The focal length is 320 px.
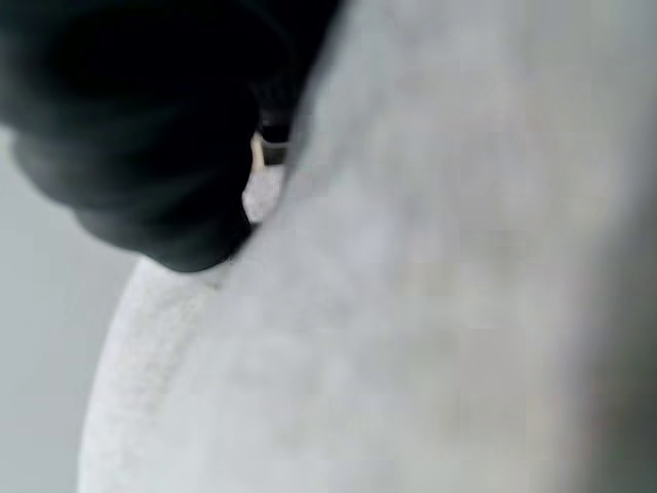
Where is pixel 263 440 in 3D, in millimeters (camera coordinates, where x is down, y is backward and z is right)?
(28, -50, -8)

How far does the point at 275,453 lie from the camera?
4.9cm

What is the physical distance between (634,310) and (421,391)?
1.11 inches

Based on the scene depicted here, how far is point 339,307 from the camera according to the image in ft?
0.18

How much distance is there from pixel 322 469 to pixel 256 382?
0.02 meters

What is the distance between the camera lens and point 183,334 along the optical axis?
9.9 cm

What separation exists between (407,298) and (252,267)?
30 mm

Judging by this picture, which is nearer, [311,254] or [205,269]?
[311,254]

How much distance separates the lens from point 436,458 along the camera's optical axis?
42 mm

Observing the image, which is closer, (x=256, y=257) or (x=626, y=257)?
(x=626, y=257)

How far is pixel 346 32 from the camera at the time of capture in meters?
0.06

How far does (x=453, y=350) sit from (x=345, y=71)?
0.05 meters

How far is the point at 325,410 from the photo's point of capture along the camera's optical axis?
0.05 meters

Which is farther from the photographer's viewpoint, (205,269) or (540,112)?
(205,269)

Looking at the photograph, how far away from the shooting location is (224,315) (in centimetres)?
6.2

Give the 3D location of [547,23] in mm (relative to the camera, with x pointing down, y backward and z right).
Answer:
(-35, -47, 34)

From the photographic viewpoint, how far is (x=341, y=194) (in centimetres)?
5.9

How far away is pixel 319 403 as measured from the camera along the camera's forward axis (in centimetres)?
5.0

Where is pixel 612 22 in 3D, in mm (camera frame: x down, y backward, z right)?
(-33, -43, 41)

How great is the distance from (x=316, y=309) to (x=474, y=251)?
2.6 cm
